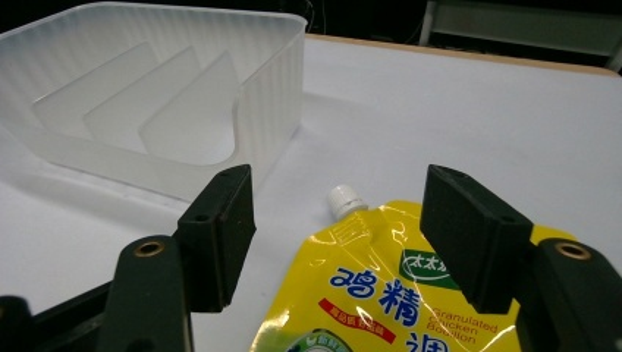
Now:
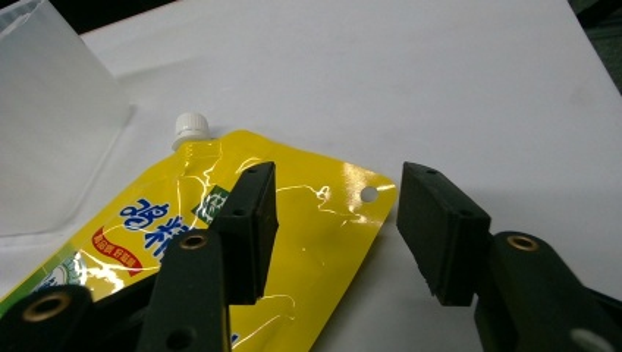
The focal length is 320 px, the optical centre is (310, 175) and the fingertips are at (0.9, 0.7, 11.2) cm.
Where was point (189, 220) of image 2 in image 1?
[405, 282]
